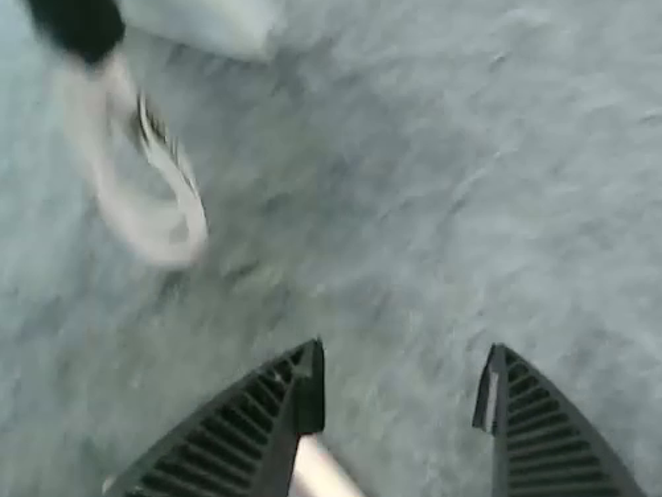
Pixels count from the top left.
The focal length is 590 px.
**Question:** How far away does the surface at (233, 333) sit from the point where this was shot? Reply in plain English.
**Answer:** Measured from the camera, the surface at (233, 333) is 8.6 in away.

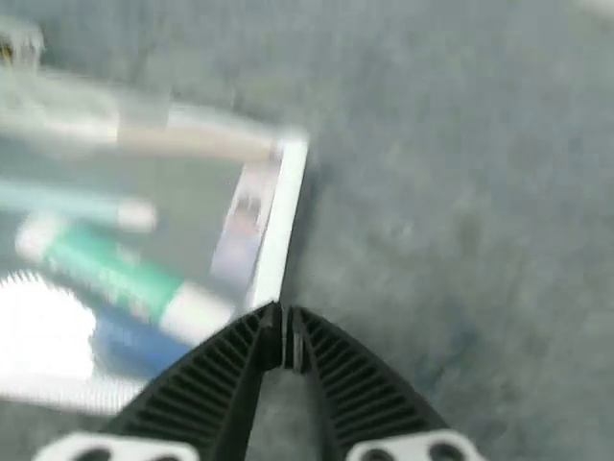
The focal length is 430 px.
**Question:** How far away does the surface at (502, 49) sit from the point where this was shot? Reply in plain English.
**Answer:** Measured from the camera, the surface at (502, 49) is 12.0 in away.

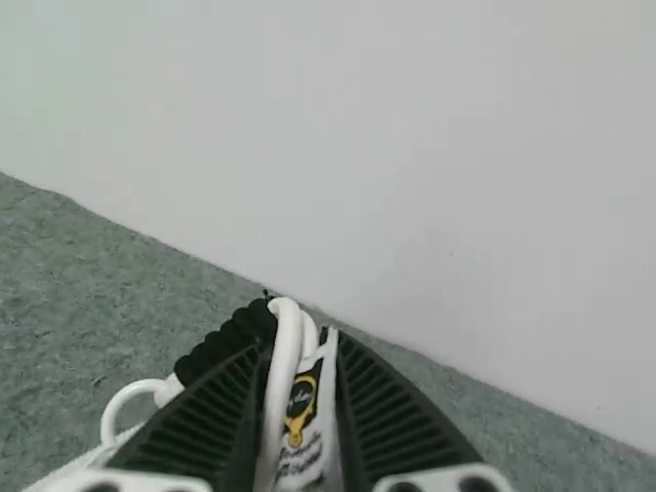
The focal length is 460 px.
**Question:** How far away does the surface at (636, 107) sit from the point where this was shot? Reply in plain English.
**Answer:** Measured from the camera, the surface at (636, 107) is 13.8 in away.

